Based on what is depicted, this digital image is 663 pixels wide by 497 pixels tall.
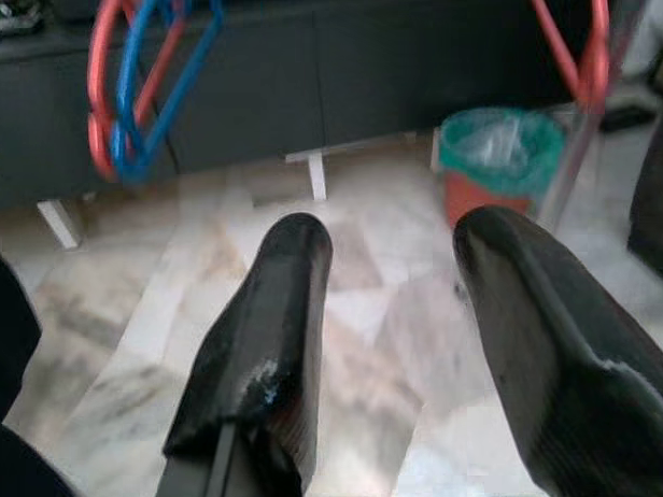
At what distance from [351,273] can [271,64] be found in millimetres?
494

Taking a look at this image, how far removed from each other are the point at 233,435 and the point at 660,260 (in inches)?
45.38

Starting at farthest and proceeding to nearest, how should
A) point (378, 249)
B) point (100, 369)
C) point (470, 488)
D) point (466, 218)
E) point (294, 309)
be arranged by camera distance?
point (378, 249)
point (100, 369)
point (470, 488)
point (466, 218)
point (294, 309)

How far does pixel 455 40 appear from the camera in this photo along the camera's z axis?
37.10 inches

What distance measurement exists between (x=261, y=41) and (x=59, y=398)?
2.675 ft

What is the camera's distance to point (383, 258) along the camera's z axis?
1.062 meters

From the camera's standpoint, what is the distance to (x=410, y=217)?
116.4cm

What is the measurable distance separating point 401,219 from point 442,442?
0.588 metres

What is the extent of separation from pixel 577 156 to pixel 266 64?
0.622 meters

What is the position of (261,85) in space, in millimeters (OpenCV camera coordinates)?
(-149, -347, 916)

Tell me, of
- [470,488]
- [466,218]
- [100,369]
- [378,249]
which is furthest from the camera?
[378,249]

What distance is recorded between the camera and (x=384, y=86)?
3.222ft

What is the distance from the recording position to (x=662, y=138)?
2.879 feet

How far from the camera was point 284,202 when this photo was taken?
4.119ft

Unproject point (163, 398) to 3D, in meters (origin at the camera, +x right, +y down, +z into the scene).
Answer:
(-0.326, 0.291, 0.838)

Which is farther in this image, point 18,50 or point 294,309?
point 18,50

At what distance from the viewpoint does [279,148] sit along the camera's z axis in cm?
103.0

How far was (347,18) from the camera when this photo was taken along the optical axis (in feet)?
2.834

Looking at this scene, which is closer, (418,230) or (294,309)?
(294,309)

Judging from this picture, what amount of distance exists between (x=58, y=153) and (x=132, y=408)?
559mm

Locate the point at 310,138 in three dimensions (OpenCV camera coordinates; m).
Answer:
(-0.049, -0.263, 1.031)

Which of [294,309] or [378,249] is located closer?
[294,309]

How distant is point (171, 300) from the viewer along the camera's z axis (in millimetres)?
1014
